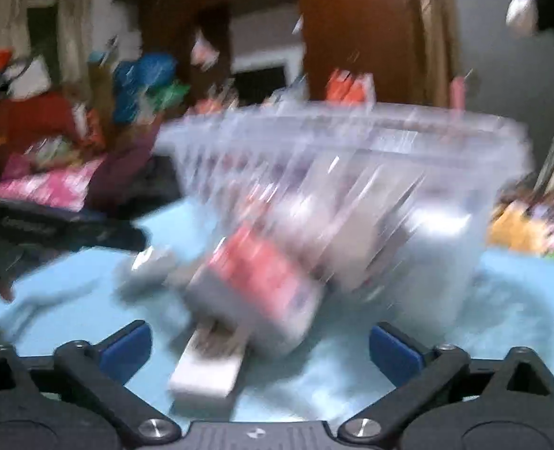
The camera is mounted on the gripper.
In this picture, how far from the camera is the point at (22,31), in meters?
I'd estimate 2.49 m.
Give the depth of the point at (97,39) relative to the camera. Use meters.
I'd say 3.17 m.
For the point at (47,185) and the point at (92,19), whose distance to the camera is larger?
I'd go with the point at (92,19).
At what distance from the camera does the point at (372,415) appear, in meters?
It's roughly 0.06 m from the lens.
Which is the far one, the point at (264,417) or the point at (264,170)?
The point at (264,170) lies farther out.
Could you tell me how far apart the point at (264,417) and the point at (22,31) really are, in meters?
The distance is about 4.04 m.
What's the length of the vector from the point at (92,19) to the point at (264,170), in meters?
Around 4.16 m, point to point.
